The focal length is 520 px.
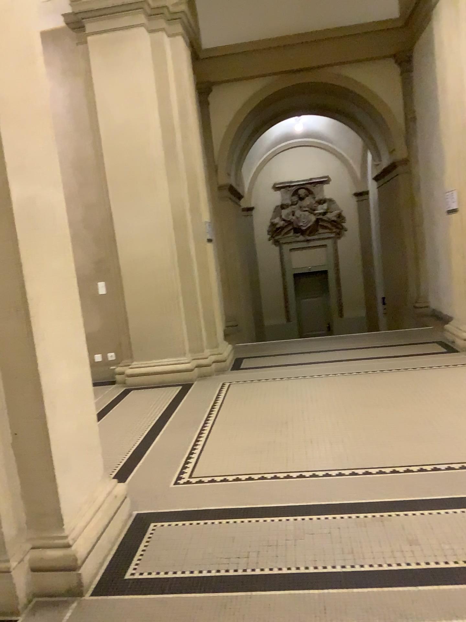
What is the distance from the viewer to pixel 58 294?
2.54 m

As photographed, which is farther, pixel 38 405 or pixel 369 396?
pixel 369 396

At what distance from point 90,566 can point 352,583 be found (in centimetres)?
116

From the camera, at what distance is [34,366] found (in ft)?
7.46

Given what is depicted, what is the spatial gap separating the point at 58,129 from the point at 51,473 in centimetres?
169

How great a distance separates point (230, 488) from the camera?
314 centimetres

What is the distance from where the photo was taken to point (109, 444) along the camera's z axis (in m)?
4.09

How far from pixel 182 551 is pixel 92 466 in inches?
24.9

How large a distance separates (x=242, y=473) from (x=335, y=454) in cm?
64

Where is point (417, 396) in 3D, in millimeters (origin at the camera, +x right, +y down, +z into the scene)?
(1590, 786, 4418)

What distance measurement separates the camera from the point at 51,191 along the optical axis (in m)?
2.44

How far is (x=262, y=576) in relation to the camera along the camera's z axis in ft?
7.48

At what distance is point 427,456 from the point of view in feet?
10.6

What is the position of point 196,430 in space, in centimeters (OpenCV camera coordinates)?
(-29, 103, 423)

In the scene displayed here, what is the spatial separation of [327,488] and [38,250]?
2.05 m

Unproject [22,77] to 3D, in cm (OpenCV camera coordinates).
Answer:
(-91, -98, 224)

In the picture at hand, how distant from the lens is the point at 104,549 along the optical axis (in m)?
2.49

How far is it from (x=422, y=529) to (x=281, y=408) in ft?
7.12

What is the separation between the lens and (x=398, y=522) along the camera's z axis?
256 centimetres
